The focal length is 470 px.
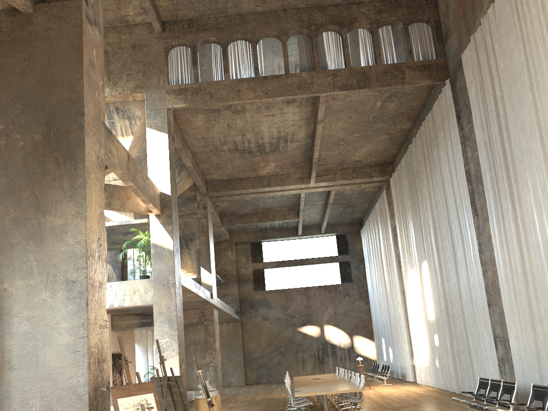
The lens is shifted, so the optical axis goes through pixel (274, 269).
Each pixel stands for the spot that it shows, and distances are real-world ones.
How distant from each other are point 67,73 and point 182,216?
17.6m

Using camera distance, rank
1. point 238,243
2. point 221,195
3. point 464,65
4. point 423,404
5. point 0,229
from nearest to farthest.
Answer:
point 0,229, point 464,65, point 423,404, point 221,195, point 238,243

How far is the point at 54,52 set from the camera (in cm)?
600

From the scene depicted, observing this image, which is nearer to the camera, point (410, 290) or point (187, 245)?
point (410, 290)

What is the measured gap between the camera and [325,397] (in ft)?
39.8

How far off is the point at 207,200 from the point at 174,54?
24.7 ft

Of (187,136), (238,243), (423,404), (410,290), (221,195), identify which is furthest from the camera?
(238,243)

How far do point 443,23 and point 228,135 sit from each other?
295 inches

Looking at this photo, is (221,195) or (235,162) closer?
(235,162)

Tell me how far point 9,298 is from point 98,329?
1.04 m

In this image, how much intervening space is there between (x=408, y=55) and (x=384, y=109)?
2.40m

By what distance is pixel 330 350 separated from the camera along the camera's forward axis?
28440 mm

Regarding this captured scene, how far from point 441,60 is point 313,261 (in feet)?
56.4

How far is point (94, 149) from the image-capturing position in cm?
606

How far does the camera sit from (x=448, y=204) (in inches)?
538

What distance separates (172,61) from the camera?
13922 mm

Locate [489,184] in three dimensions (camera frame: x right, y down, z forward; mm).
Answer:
(4983, -1960, 10879)

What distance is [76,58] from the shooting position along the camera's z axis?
19.6 ft

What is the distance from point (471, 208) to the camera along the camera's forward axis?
12128 mm

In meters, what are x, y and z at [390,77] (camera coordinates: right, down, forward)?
(3.28, -5.37, 13.19)

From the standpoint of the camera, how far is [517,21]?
355 inches

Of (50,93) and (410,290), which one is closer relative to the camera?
(50,93)

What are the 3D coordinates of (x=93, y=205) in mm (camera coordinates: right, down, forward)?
(-2242, -789, 5856)
